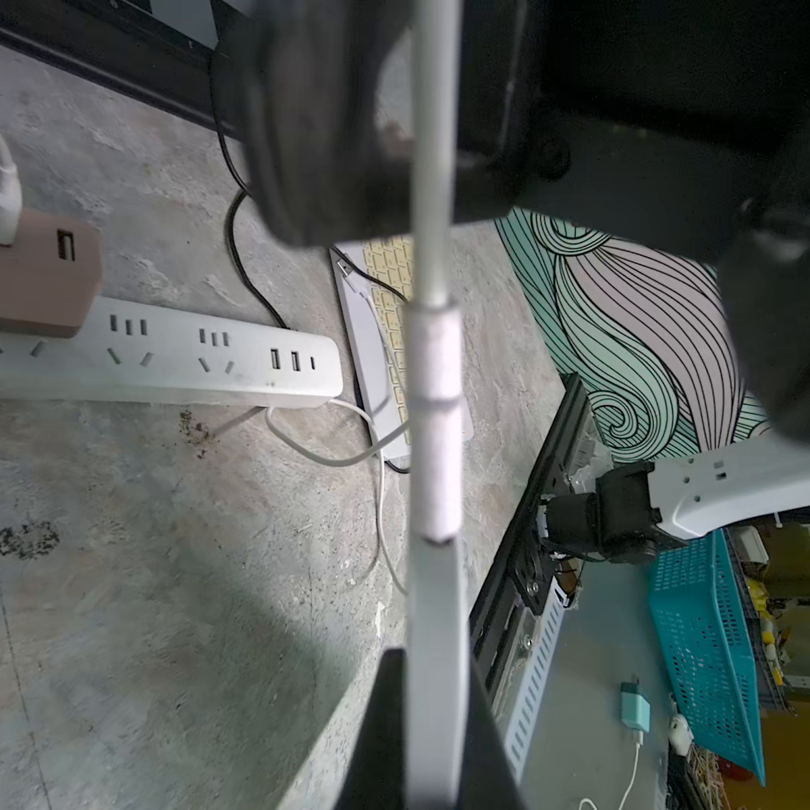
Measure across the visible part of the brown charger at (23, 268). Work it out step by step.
Actual size ≈ 4.6 cm
Opposite edges: (16, 332), (30, 209)
Size in pixels = √((30 - 16)² + (332 - 209)²) = 124 px
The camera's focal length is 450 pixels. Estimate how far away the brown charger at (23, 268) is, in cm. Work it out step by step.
Distance = focal length · actual size / size in pixels = 450 · 4.6 / 124 = 16.7 cm
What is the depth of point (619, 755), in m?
0.562
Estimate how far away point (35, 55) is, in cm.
23.6
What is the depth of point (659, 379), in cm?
72.0
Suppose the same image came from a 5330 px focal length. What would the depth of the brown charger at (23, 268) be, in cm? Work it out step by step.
Distance = focal length · actual size / size in pixels = 5330 · 4.6 / 124 = 197.7 cm
